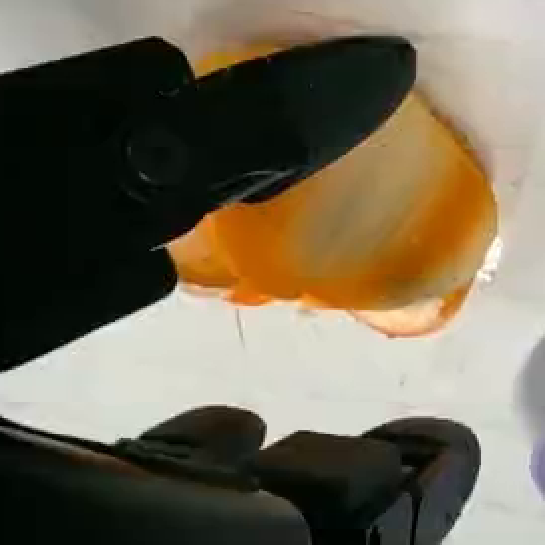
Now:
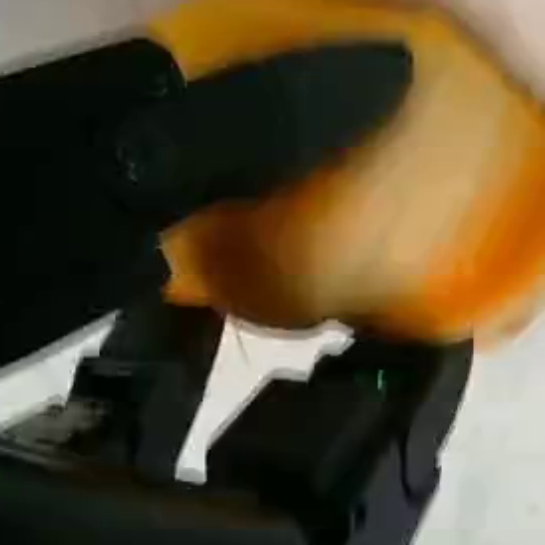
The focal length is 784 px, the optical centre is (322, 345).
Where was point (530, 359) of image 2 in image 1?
[471, 344]
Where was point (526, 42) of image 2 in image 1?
[472, 134]
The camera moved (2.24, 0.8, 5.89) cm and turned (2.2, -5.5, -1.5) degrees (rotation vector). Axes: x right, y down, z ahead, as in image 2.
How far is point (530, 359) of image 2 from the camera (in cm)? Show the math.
Match in image 1: (471, 344)
Lens distortion: small
With the camera's turn undone = (471, 344) rotated by (-2.2, 5.5, 1.5) degrees = (550, 379)
Shift in x = 550 − 530 = 20 px
Pixels from centre = 550 − 322 = 228 px
Depth = (focal length × move right − pixels from centre × move ahead) ÷ shift = (784 × 2.24 − 228 × 5.89) ÷ 20 = (1756.16 − 1342.92) ÷ 20 = 413.24 ÷ 20 = 20.7 cm
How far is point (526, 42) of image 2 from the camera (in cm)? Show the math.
Match in image 1: (472, 134)
Lens distortion: small
With the camera's turn undone = (472, 134) rotated by (-2.2, 5.5, 1.5) degrees = (555, 166)
Shift in y = 166 − 42 = 124 px
Pixels from centre = 166 − 345 = -179 px
Depth = (focal length × move down − pixels from centre × move ahead) ÷ shift = (784 × 0.8 − (-179) × 5.89) ÷ 124 = (627.2 − (-1054.31)) ÷ 124 = 1681.51 ÷ 124 = 13.6 cm
